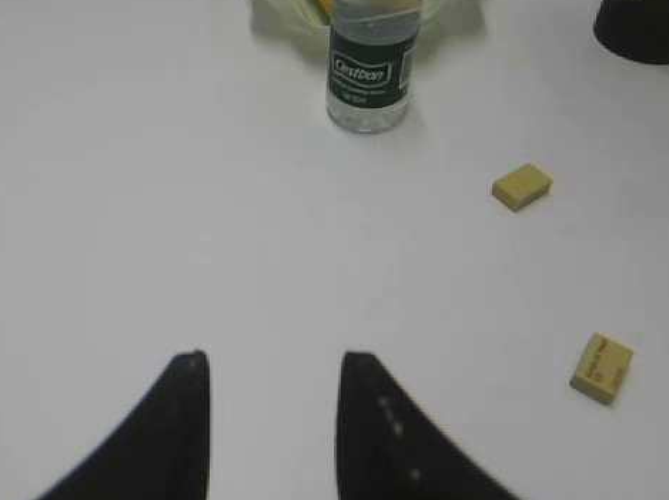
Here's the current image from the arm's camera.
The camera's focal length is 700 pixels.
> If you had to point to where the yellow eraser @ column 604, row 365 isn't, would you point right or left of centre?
Left
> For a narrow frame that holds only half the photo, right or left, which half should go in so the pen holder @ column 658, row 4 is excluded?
Left
